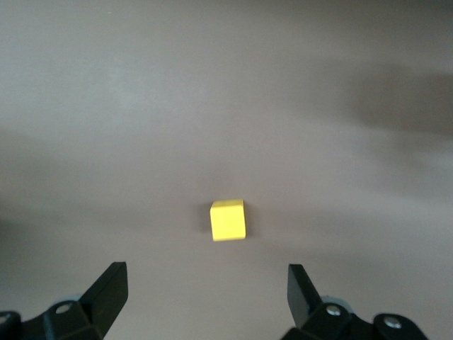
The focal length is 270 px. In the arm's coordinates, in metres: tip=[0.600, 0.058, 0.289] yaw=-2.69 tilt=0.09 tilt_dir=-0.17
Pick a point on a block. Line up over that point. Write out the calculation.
Block: at (227, 212)
Going straight down, the gripper lands at: (232, 195)
Gap right in the picture ≈ -0.005 m
Gap up in the picture ≈ -0.019 m
Picture right, in the arm's axes = (cos(yaw), sin(yaw)) = (cos(-2.69), sin(-2.69)) = (-0.900, -0.436)
Picture up, in the arm's axes = (-sin(yaw), cos(yaw)) = (0.436, -0.900)
Move = gap right × picture right + gap up × picture up = -0.005 × (-0.900, -0.436) + (-0.019) × (0.436, -0.900) = (-0.004, 0.019) m
New position = tip + move = (0.600, 0.058) + (-0.004, 0.019) = (0.596, 0.077) m
Distance to move = √((-0.004)² + 0.019²) = 0.019 m
Lined up before the move (within 0.02 m)? 0.019 < 0.02, so yes
